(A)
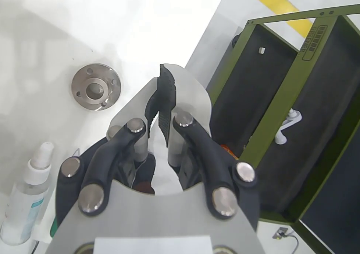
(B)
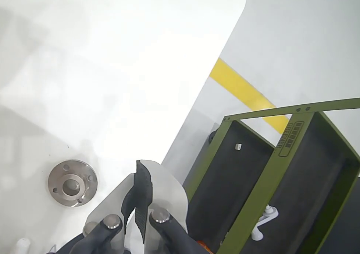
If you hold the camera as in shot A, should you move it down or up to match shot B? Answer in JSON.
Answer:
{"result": "up"}
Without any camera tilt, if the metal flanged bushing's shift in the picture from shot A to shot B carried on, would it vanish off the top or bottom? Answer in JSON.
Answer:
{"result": "bottom"}
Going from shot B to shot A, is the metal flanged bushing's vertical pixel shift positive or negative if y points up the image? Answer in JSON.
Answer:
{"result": "positive"}
